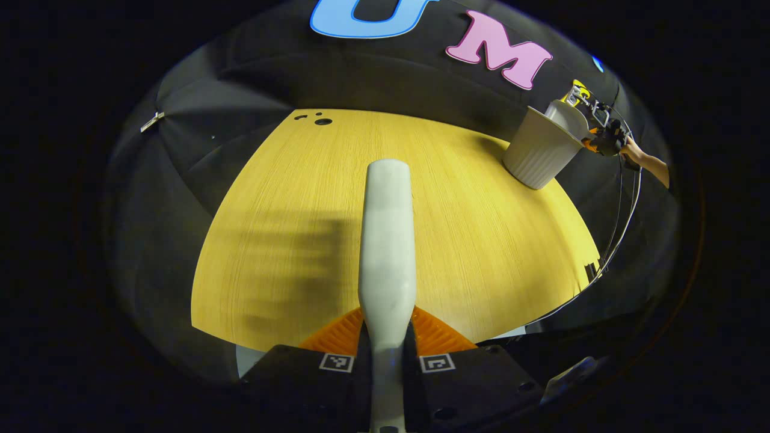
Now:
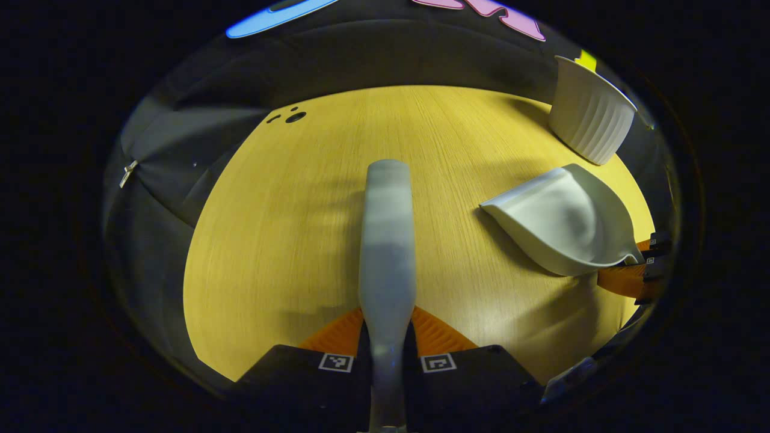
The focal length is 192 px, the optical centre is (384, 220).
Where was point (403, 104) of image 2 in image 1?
[405, 131]
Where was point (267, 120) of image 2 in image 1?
[294, 117]
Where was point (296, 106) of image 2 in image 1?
[320, 112]
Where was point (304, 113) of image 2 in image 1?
[330, 120]
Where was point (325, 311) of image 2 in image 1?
hidden
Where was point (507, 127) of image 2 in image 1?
[471, 157]
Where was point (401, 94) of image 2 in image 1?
[403, 123]
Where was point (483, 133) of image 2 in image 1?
[455, 159]
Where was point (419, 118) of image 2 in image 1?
[417, 144]
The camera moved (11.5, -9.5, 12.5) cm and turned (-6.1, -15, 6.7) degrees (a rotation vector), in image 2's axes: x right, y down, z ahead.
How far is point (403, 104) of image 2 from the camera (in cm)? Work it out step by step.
In image 1: (405, 131)
Lens distortion: too large to triangulate
Depth ≈ 33.2 cm
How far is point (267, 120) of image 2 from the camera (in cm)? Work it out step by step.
In image 1: (294, 117)
Lens distortion: too large to triangulate
Depth ≈ 40.1 cm
